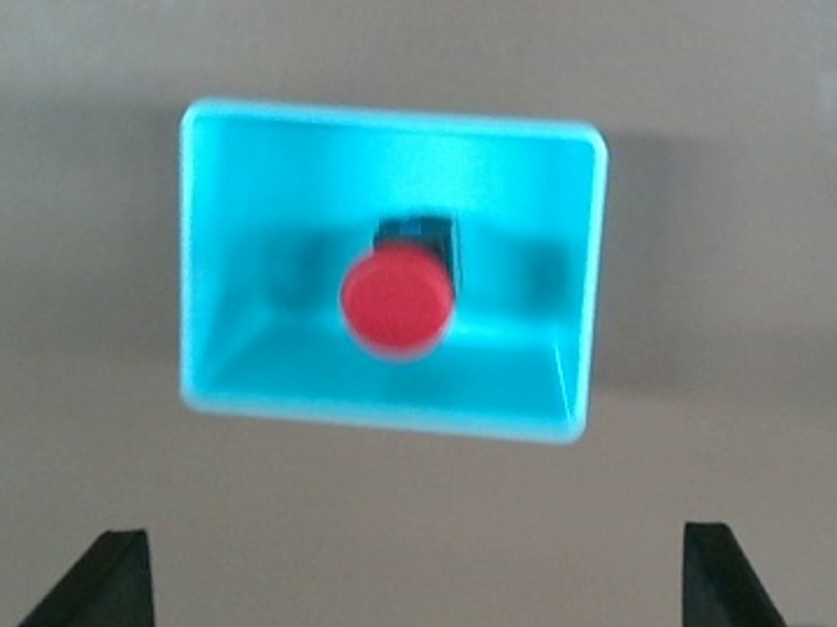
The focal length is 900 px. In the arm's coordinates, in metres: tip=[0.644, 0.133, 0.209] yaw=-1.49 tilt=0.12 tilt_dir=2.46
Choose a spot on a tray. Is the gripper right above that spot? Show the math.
Tray: pixel (252, 242)
Where the gripper would land: (498, 264)
Error right in the picture ≈ -0.098 m
Error up in the picture ≈ 0.014 m
Picture right, in the arm's axes = (cos(yaw), sin(yaw)) = (cos(-1.49), sin(-1.49)) = (0.081, -0.997)
Picture up, in the arm's axes = (-sin(yaw), cos(yaw)) = (0.997, 0.081)
Move = error right * picture right + error up * picture up = -0.098 * (0.081, -0.997) + 0.014 * (0.997, 0.081) = (0.006, 0.099) m
New position = tip + move = (0.644, 0.133) + (0.006, 0.099) = (0.650, 0.232) m
Length of the move = sqrt(0.006^2 + 0.099^2) = 0.099 m
Lined up (within 0.02 m)? 0.099 >= 0.02, so no
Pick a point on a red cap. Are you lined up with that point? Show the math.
Red cap: pixel (394, 300)
Where the gripper would land: (498, 264)
Error right in the picture ≈ -0.031 m
Error up in the picture ≈ 0.006 m, ignoring height (the point only appears below the landing spot because of the viewpoint)
Picture right, in the arm's axes = (cos(yaw), sin(yaw)) = (cos(-1.49), sin(-1.49)) = (0.081, -0.997)
Picture up, in the arm's axes = (-sin(yaw), cos(yaw)) = (0.997, 0.081)
Move = error right * picture right + error up * picture up = -0.031 * (0.081, -0.997) + 0.006 * (0.997, 0.081) = (0.003, 0.031) m
New position = tip + move = (0.644, 0.133) + (0.003, 0.031) = (0.647, 0.164) m
Length of the move = sqrt(0.003^2 + 0.031^2) = 0.031 m
Lined up (within 0.02 m)? 0.031 >= 0.02, so no
